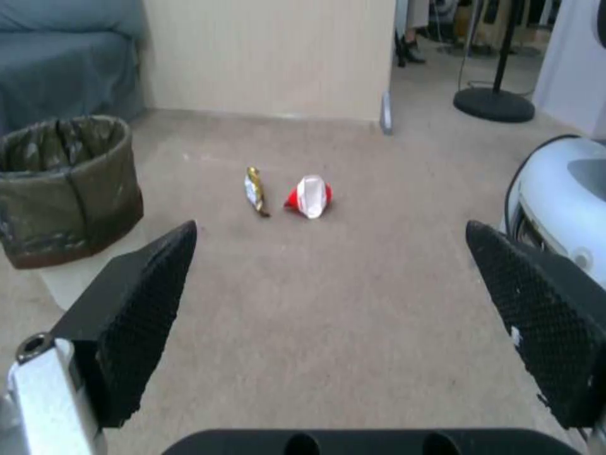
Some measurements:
How far away from the viewer does the surface at x=541, y=37 sit, in feet? Format: JSON
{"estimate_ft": 11.5}
depth of the surface at x=571, y=95
Measure in feet. Format: JSON
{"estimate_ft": 5.3}
Report the depth value at the gold wrapper located at x=254, y=190. Measure in feet. Format: JSON
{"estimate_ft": 3.2}
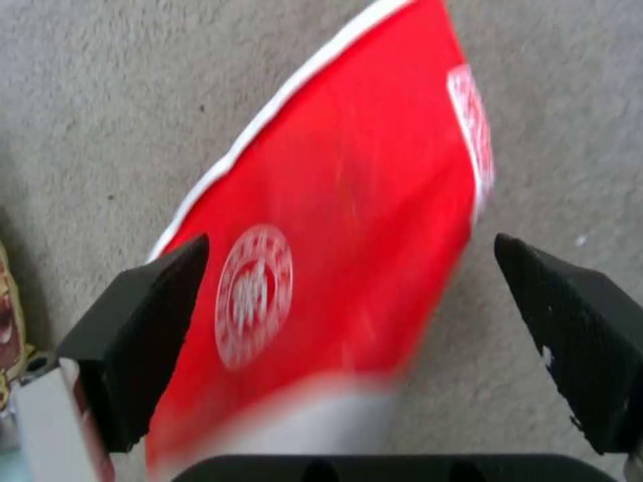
How far away from the viewer does the surface at x=68, y=286 sit, in feet? Format: JSON
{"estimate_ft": 0.6}
depth of the surface at x=82, y=104
Measure in feet. Format: JSON
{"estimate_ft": 0.7}
Report the depth value at the surface at x=491, y=107. Measure in feet. Format: JSON
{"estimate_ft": 0.5}
